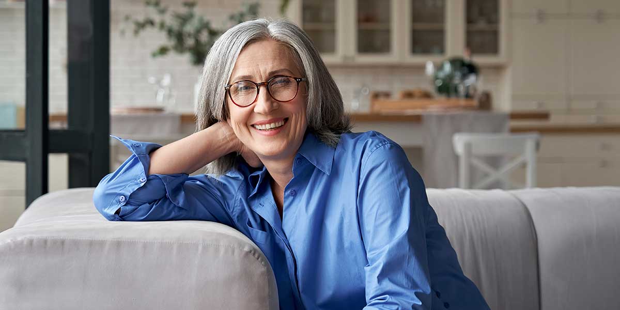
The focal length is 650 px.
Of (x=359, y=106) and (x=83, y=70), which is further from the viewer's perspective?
(x=359, y=106)

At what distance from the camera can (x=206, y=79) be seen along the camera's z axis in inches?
50.6

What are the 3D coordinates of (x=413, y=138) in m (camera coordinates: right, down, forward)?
(0.64, -0.10, 4.06)

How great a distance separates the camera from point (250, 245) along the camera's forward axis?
986mm

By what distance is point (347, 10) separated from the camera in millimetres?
6016

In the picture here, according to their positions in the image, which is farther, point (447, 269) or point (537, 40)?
point (537, 40)

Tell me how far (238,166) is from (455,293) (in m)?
0.53

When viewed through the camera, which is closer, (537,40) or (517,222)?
(517,222)

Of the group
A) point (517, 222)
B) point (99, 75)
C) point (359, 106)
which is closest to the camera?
point (517, 222)

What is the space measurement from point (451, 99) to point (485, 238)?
2.98 meters

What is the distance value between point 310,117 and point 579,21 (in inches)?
214

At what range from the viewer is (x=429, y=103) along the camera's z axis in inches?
186

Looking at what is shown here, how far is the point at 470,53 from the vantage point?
589 cm

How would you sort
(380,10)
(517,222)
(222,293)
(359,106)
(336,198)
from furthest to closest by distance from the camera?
(380,10) → (359,106) → (517,222) → (336,198) → (222,293)

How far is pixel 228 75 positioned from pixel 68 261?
0.45m

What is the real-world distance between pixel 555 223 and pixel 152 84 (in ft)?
16.0

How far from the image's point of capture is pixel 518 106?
19.6 feet

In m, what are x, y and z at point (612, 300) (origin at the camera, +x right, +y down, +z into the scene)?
(0.71, 0.34, 1.55)

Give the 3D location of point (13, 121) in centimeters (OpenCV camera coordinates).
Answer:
(-96, -11, 211)

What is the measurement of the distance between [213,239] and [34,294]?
0.27 m

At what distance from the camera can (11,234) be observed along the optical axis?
0.98 meters

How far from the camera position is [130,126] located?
13.3 feet

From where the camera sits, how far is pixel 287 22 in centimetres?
125
